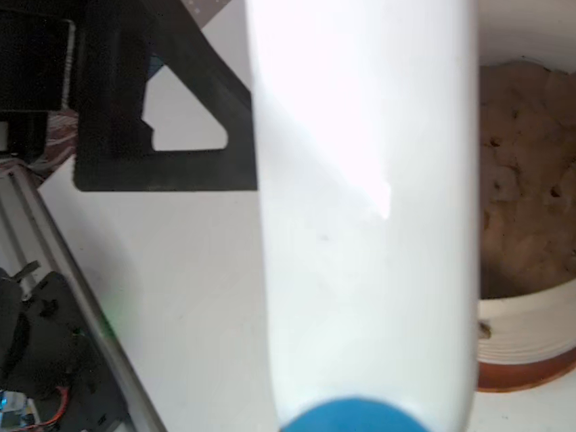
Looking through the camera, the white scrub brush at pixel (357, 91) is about 0.06 meters away.
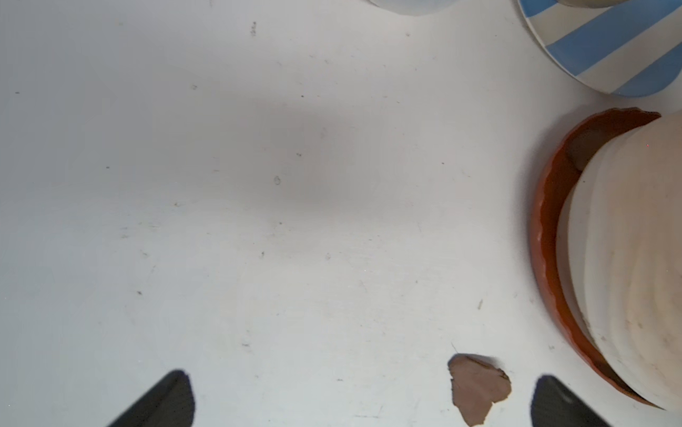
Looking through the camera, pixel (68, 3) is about 0.24 meters away.
